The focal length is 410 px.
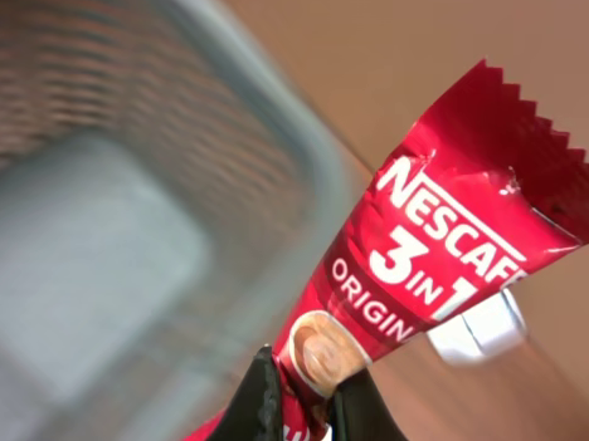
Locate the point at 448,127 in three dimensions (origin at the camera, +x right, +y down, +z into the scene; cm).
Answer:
(2.6, -1.6, 6.7)

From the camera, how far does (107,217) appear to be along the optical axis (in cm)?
46.9

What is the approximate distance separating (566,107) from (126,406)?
55.7 centimetres

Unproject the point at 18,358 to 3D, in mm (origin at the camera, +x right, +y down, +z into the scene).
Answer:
(-263, 132, 399)

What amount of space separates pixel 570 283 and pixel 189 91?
1.923 ft

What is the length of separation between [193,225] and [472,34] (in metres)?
0.378

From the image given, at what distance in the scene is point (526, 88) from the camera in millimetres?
433

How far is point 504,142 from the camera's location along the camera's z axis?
6.4 cm

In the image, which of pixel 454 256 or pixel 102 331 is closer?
pixel 454 256

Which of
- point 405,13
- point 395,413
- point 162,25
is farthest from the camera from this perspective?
point 395,413

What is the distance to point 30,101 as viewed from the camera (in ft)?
1.337

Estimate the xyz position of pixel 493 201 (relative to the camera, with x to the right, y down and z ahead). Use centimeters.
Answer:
(3.3, -0.3, 6.5)

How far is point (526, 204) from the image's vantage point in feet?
0.208

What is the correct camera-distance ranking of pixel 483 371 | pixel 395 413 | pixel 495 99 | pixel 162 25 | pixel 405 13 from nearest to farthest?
1. pixel 495 99
2. pixel 162 25
3. pixel 405 13
4. pixel 395 413
5. pixel 483 371

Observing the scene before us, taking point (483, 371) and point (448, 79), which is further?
point (483, 371)

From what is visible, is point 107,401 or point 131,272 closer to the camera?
point 107,401

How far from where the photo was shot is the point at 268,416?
2.56 inches

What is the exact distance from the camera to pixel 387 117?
1.938 feet

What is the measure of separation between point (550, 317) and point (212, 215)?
1.911 ft

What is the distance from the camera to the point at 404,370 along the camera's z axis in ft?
1.968

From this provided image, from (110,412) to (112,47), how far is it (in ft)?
1.170

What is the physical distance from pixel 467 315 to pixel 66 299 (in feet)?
1.715

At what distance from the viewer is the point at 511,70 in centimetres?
43.1
